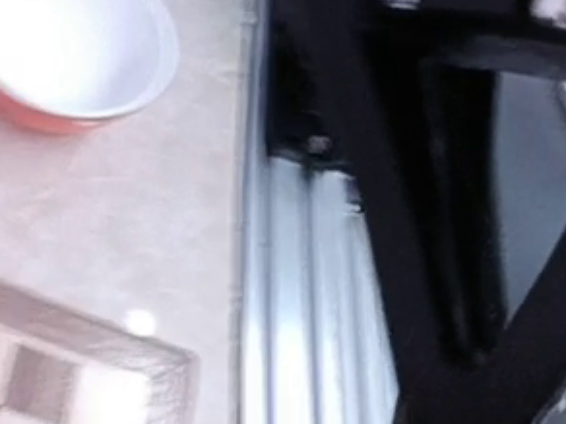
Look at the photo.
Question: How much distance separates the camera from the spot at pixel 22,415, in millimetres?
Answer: 262 millimetres

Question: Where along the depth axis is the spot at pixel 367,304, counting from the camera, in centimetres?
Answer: 42.3 centimetres

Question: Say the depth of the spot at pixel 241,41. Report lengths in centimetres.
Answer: 47.9 centimetres

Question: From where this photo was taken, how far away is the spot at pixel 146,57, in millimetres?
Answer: 365 millimetres

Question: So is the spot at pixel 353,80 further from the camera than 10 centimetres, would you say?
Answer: no

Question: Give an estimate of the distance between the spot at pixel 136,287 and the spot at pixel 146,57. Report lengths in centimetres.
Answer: 12.4 centimetres

